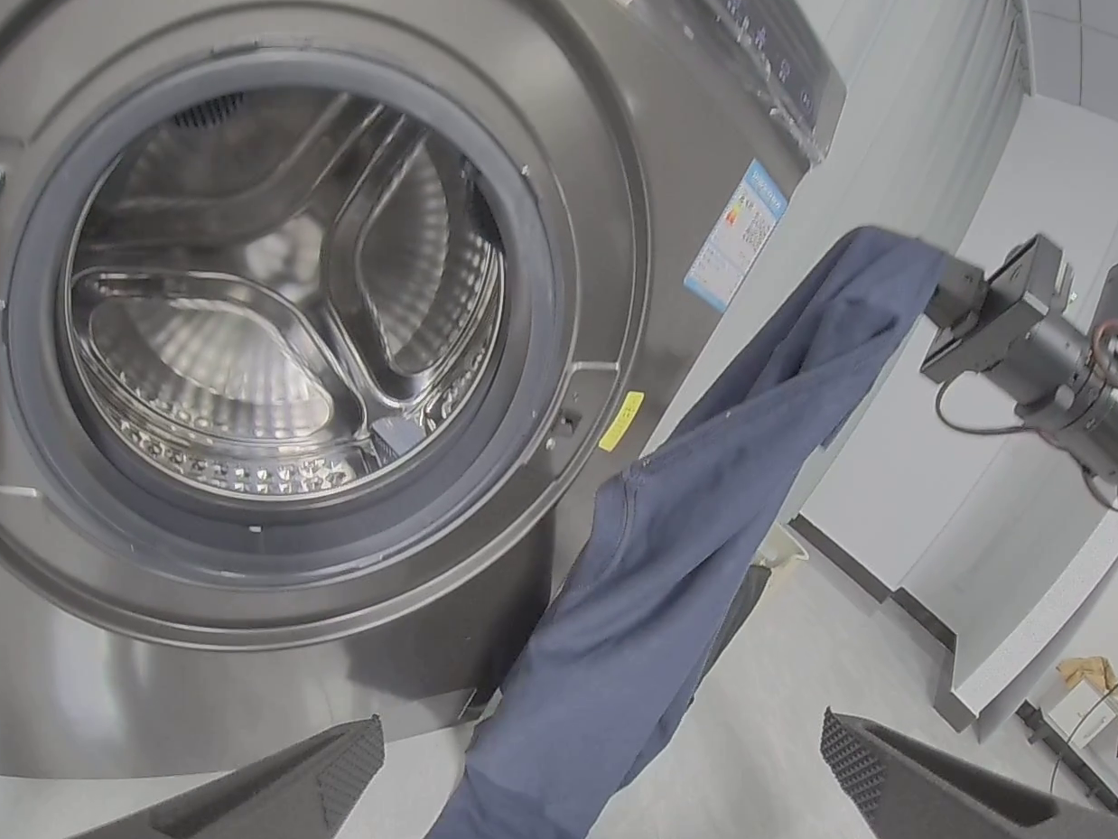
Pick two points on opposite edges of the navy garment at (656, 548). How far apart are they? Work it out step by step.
Actual size ~ 10.2 cm
Opposite edges: (594, 511), (734, 594)
Size in pixels = sqrt((734 - 594)**2 + (594 - 511)**2) = 163 px
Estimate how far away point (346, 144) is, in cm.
36.3
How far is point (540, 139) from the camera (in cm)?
22.4
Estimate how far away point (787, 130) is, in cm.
28.4
